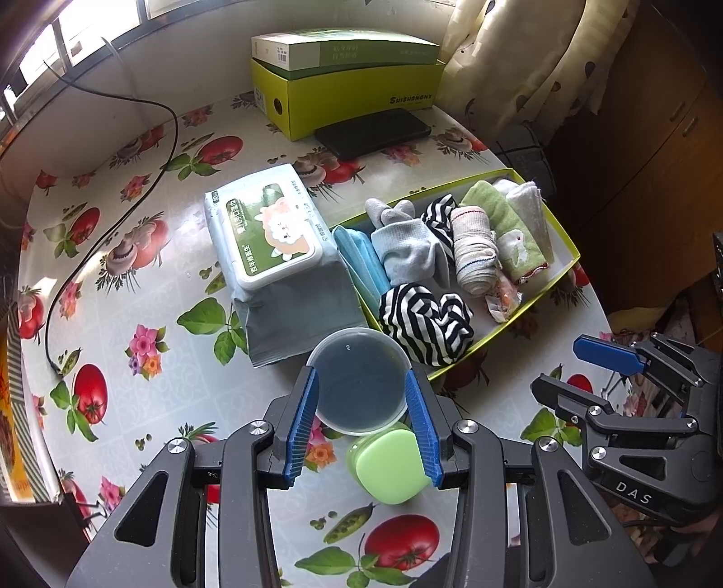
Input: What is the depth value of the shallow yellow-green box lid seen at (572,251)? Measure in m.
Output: Roughly 0.280 meters.
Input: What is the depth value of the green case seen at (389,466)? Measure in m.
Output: Roughly 0.153 meters.
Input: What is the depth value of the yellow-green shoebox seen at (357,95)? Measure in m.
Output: Roughly 0.308 meters.
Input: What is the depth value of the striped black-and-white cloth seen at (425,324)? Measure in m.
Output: Roughly 0.197 meters.
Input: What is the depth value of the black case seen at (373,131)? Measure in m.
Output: Roughly 0.336 meters.
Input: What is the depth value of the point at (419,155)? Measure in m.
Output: Roughly 0.340 meters.
